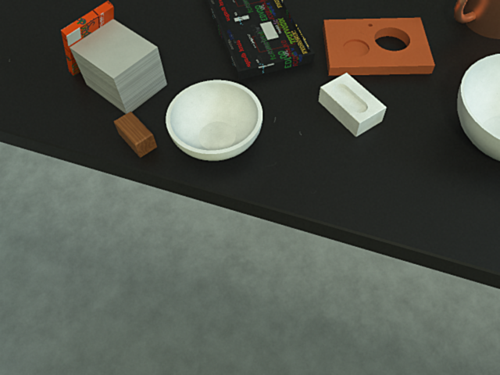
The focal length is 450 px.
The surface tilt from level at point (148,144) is 90°.
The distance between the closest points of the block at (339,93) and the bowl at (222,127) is 3 inches.
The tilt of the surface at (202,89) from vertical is 9°.
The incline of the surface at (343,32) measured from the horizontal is 0°.
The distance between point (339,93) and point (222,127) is 5 inches.
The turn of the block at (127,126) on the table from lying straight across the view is 50°.
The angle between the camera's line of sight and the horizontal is 58°.
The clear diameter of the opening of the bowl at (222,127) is 4 inches.
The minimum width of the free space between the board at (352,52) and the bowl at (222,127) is 4 inches.
